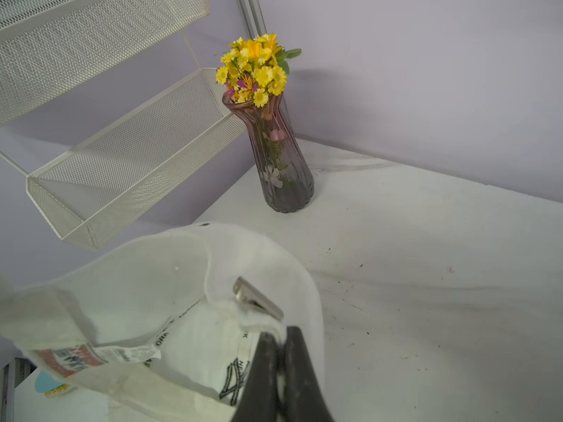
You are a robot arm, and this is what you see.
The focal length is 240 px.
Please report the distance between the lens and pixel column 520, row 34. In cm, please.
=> Around 26.7 cm.
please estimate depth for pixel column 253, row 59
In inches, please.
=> 11.6 in.
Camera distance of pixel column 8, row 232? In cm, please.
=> The camera is 35.3 cm from pixel column 8, row 232.
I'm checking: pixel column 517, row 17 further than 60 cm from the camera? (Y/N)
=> N
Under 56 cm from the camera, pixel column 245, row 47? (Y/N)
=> Y
